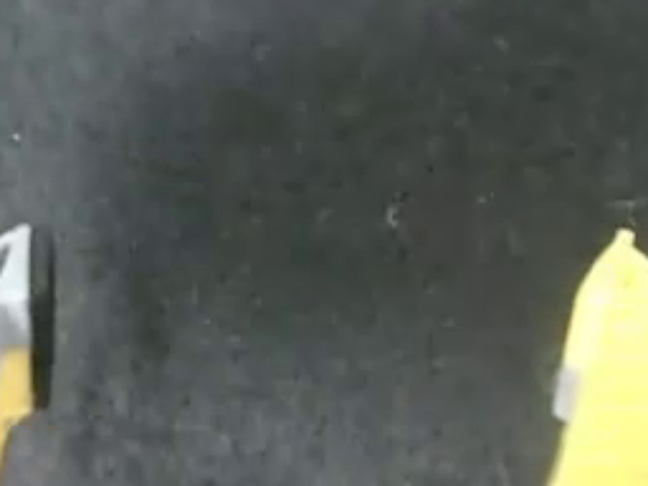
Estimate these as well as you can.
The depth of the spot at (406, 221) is 14.1 centimetres.
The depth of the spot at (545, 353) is 14.8 centimetres.
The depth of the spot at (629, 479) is 8.7 centimetres.
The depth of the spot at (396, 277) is 14.3 centimetres.
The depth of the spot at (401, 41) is 13.5 centimetres.
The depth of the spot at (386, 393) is 14.7 centimetres.
